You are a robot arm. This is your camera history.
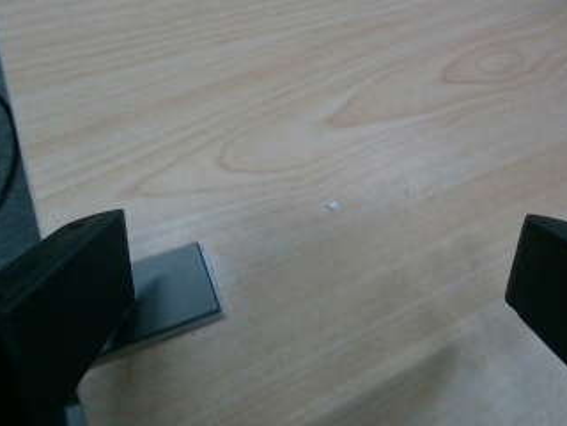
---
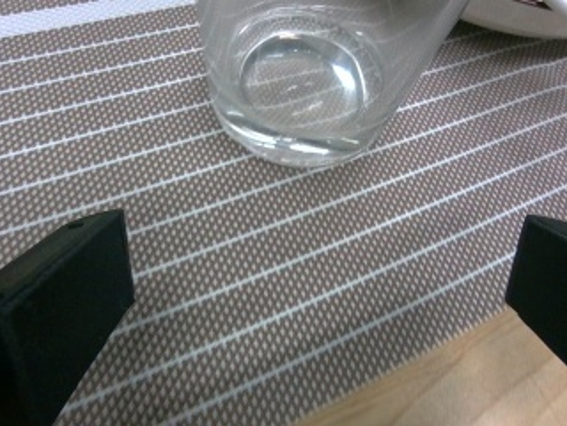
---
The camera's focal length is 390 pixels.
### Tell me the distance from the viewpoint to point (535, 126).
The camera sees point (535, 126) at a depth of 149mm.

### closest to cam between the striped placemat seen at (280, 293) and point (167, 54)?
In the comparison between the striped placemat seen at (280, 293) and point (167, 54), the closer to the camera is the striped placemat seen at (280, 293).

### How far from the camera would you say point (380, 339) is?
Seen from the camera, point (380, 339) lies at a depth of 108mm.

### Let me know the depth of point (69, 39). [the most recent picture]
The z-distance from the camera to point (69, 39) is 140mm.

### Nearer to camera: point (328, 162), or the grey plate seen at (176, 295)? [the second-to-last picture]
Of point (328, 162) and the grey plate seen at (176, 295), the shallower in depth is the grey plate seen at (176, 295).

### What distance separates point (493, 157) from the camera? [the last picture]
The distance between the lens and point (493, 157) is 140mm.

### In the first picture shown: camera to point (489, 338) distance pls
Point (489, 338) appears at a camera distance of 107mm.

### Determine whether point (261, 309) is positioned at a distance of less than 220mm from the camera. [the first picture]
yep

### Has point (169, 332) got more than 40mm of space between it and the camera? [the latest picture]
yep

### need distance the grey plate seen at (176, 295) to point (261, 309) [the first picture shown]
The vector from the grey plate seen at (176, 295) to point (261, 309) has a length of 23mm.

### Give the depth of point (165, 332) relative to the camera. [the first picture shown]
The image puts point (165, 332) at a depth of 100mm.

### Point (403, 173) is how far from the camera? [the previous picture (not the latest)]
The depth of point (403, 173) is 133mm.

